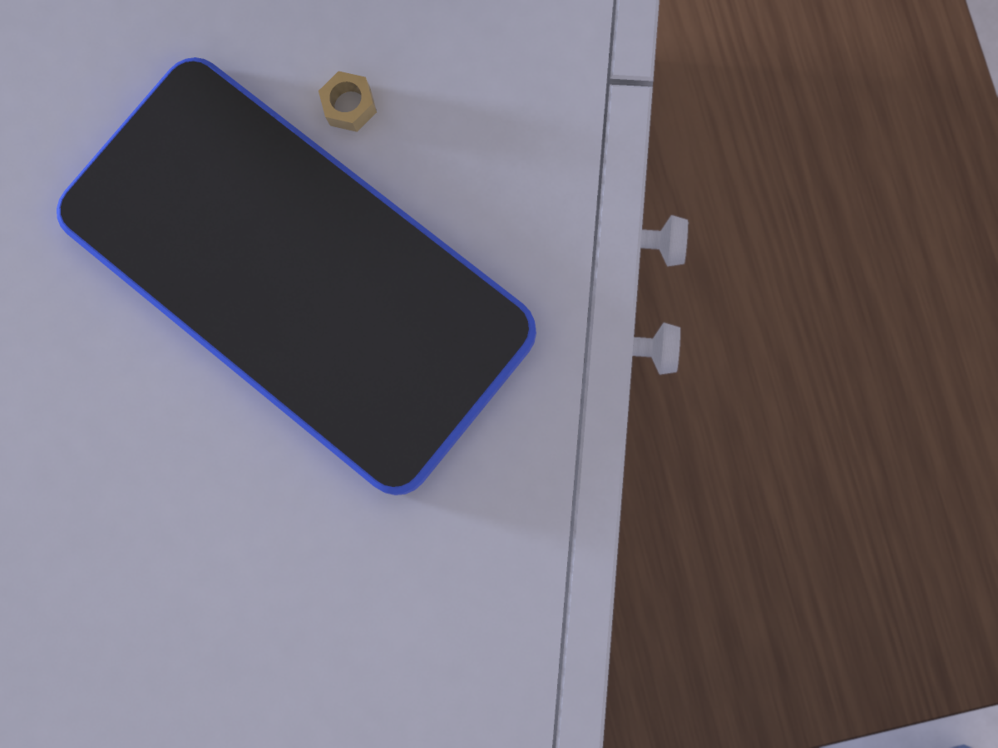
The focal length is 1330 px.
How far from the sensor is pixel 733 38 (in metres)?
1.049

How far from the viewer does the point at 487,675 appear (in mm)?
402

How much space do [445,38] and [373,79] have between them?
0.027m

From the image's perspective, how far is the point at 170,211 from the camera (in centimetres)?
42.6

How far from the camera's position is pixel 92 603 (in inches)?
16.33

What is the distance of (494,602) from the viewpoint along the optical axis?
0.406 metres

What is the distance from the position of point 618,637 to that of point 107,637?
2.010 feet

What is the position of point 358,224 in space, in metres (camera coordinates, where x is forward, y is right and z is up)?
(0.421, -0.044, 0.047)

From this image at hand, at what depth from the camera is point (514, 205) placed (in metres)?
0.427

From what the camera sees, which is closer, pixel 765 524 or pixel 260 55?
pixel 260 55

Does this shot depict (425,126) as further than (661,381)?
No

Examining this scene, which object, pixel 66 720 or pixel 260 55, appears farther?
pixel 260 55

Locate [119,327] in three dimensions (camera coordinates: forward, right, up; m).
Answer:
(0.429, -0.123, 0.015)

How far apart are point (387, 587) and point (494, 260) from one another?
10.8cm

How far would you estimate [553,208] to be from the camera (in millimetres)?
426

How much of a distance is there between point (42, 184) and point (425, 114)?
5.08 inches

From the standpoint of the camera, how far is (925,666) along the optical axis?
0.958 meters
